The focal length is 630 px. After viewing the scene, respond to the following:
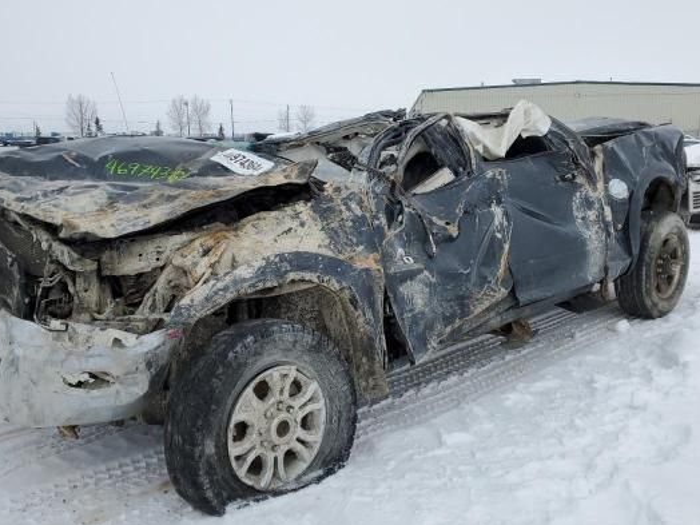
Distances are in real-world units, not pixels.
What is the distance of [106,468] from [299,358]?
1.24 meters

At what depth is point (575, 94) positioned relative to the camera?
127ft

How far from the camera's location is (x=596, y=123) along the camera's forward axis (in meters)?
5.85

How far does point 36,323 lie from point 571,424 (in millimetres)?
2716

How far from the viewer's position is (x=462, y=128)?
13.1 feet

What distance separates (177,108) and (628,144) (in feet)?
186

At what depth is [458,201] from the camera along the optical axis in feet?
12.0

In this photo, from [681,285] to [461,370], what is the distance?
2.40 metres

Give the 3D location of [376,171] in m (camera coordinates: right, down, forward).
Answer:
(0.14, -0.48, 3.32)

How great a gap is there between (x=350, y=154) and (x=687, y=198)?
3.49 meters

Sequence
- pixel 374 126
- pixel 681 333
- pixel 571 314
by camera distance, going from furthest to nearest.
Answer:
pixel 571 314, pixel 681 333, pixel 374 126

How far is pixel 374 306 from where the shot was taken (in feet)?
10.2

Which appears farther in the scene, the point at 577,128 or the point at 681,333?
the point at 577,128

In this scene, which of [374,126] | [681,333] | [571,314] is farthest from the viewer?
[571,314]

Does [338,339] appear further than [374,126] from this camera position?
No

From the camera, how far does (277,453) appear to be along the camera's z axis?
2.79 metres

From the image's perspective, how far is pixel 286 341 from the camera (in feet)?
9.15

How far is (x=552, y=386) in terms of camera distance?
3948 millimetres

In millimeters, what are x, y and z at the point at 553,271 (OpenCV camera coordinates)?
(1324, 62, 4156)

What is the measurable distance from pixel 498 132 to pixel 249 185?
2.11 metres

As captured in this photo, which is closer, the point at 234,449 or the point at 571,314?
the point at 234,449

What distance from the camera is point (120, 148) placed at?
3.33 meters

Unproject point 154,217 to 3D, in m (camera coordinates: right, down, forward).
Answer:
(-0.85, -0.20, 2.68)
